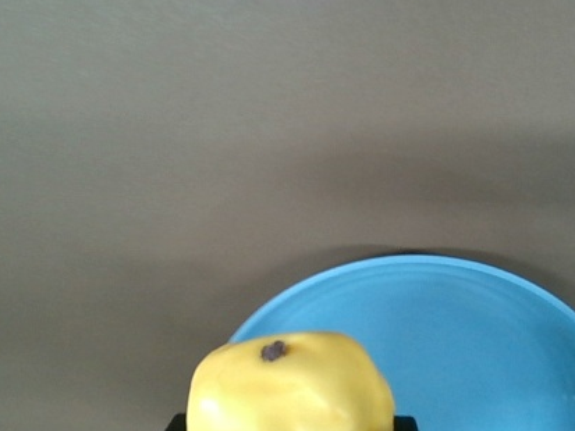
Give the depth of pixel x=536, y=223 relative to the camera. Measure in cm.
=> About 22.6 centimetres.
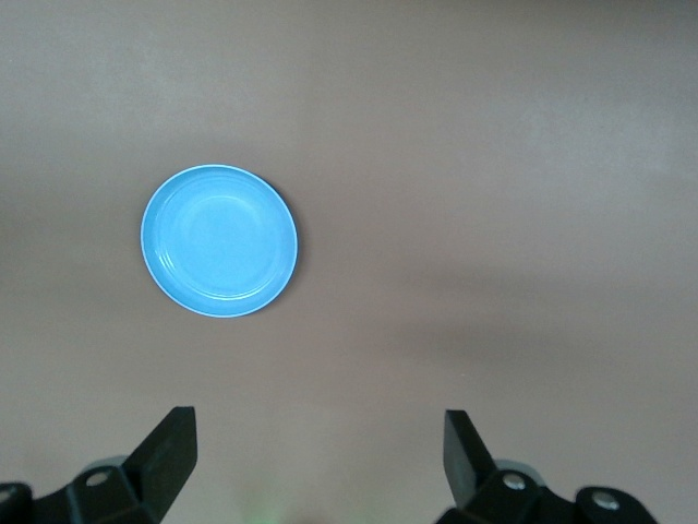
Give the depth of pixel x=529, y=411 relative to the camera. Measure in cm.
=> About 62.8 centimetres.
